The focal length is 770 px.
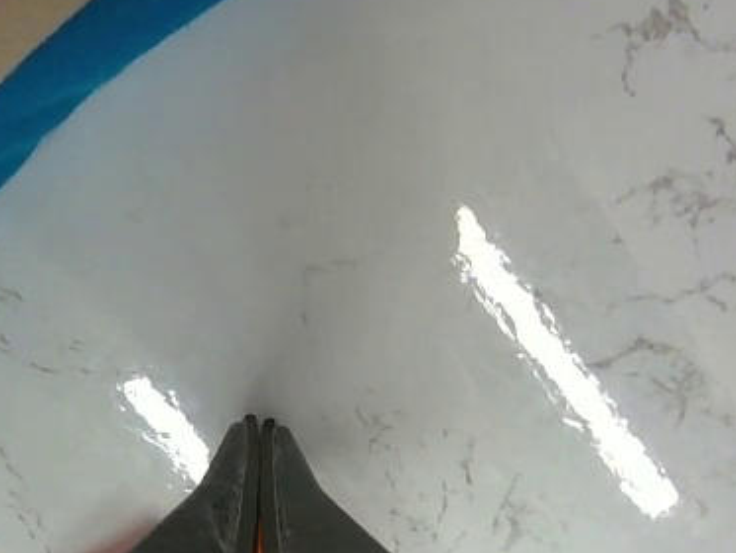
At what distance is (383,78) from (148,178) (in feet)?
0.148

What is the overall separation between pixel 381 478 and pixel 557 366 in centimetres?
4.0

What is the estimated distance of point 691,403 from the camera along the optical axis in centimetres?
14.9

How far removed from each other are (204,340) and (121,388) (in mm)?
20

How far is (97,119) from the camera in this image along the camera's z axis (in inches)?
5.33

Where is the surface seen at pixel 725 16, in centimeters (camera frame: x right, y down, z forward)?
(5.6, -4.1, 13.4)

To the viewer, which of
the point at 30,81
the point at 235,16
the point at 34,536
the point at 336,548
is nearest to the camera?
the point at 336,548

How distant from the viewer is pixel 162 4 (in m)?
0.116

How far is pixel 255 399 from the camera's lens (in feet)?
0.484

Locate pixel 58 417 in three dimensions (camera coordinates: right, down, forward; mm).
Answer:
(-63, 28, 148)

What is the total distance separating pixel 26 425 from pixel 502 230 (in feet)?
0.330

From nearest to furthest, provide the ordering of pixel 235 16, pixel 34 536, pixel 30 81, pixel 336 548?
pixel 336 548, pixel 30 81, pixel 235 16, pixel 34 536

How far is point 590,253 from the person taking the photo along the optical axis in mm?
142

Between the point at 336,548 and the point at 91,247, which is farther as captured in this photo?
the point at 91,247

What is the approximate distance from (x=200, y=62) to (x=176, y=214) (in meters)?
0.027

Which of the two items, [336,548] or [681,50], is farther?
[681,50]

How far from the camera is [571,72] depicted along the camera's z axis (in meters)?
0.135

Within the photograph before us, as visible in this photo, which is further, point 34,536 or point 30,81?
point 34,536

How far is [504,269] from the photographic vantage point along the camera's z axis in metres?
0.143

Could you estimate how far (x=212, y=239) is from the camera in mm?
141

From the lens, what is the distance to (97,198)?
139mm

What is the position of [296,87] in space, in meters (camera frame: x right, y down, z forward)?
(-0.013, -0.032, 0.135)

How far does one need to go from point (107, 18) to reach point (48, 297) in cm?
5.6
